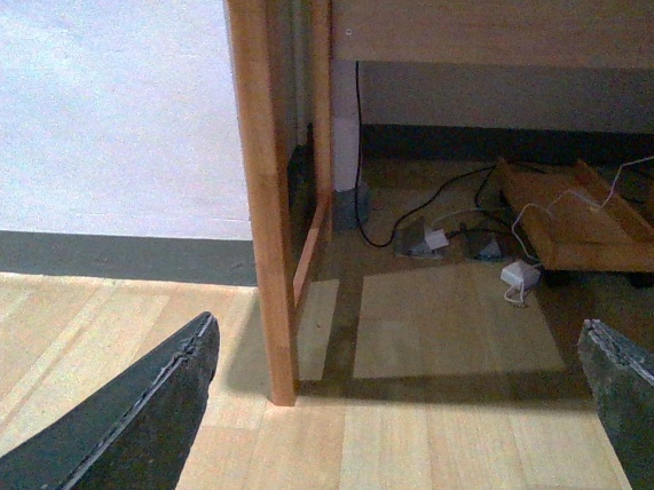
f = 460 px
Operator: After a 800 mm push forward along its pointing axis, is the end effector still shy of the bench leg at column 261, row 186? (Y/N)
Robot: N
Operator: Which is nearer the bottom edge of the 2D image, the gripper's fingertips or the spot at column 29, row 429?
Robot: The spot at column 29, row 429
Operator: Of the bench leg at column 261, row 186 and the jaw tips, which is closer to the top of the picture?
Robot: The bench leg at column 261, row 186
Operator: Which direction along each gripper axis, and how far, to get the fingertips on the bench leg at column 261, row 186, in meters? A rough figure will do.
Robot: Left: 0.11 m, then down: 0.13 m, then forward: 0.38 m
